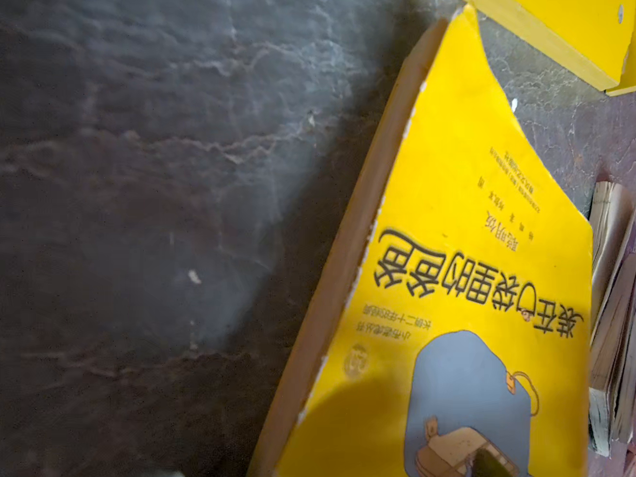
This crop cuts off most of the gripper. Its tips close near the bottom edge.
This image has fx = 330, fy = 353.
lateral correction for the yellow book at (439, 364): right
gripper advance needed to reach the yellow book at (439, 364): 3 cm
